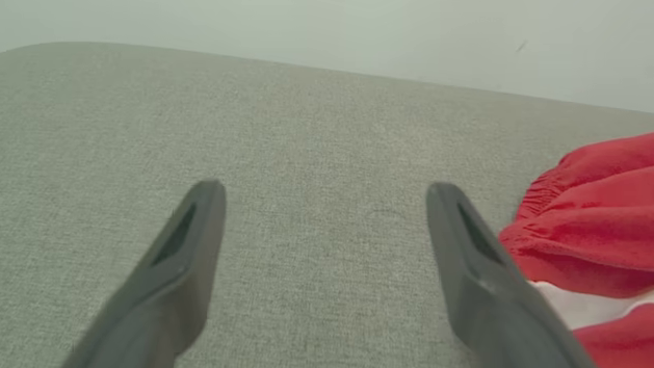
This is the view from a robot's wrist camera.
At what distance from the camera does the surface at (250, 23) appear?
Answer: ~0.659 m
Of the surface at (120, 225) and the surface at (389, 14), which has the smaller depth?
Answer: The surface at (120, 225)
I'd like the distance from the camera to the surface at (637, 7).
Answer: ~0.642 m
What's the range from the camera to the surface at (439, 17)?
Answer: ~0.653 m
